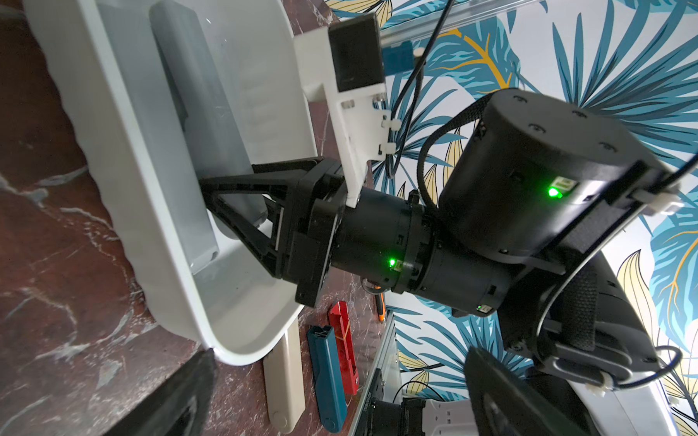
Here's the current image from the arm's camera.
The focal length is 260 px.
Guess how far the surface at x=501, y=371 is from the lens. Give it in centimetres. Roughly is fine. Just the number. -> 8
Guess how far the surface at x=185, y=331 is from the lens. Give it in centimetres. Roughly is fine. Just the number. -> 16
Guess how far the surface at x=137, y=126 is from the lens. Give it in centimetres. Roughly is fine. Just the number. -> 10
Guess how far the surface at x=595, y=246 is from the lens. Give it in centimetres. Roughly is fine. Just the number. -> 13
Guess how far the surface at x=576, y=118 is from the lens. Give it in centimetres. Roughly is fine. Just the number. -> 12
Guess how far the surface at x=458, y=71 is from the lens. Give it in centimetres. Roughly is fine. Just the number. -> 65
